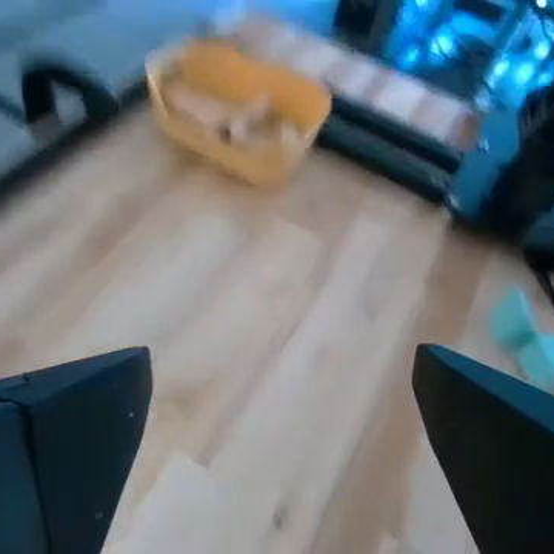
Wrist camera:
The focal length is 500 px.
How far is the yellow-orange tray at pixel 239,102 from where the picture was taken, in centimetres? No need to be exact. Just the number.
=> 49
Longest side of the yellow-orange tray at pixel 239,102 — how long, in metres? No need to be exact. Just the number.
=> 0.16
